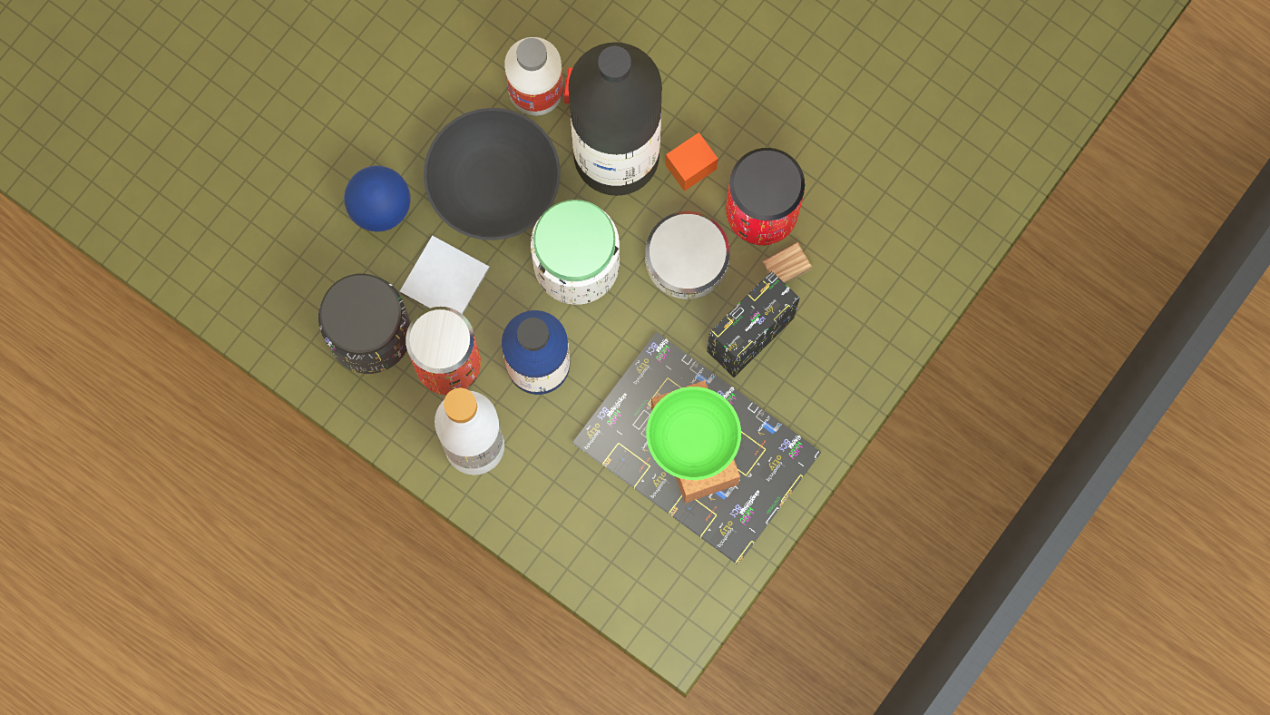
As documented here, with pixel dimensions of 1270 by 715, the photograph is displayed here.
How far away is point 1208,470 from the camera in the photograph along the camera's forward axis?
11.313 ft

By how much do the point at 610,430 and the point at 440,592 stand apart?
808mm

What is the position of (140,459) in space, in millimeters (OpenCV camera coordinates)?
(-636, 131, 3450)

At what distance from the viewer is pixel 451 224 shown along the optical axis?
268.8cm

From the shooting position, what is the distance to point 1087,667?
3399 millimetres

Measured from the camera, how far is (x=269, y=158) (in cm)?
274.1

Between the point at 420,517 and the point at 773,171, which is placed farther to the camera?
the point at 420,517

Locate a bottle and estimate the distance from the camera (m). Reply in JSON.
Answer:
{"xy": [534, 75], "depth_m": 2.652}

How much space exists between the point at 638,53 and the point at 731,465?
0.414 m

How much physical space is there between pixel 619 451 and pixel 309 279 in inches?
14.21

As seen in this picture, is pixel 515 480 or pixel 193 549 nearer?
pixel 515 480

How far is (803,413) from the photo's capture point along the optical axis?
2.690 meters

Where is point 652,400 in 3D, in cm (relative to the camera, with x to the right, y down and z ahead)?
(1.7, 4.2, 262.5)

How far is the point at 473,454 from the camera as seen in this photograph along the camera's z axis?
8.384 feet

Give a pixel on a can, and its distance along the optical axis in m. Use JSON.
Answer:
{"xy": [687, 255], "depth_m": 2.685}

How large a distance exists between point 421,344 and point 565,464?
0.207 metres

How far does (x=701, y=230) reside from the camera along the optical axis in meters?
2.690

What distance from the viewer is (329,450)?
11.327 feet
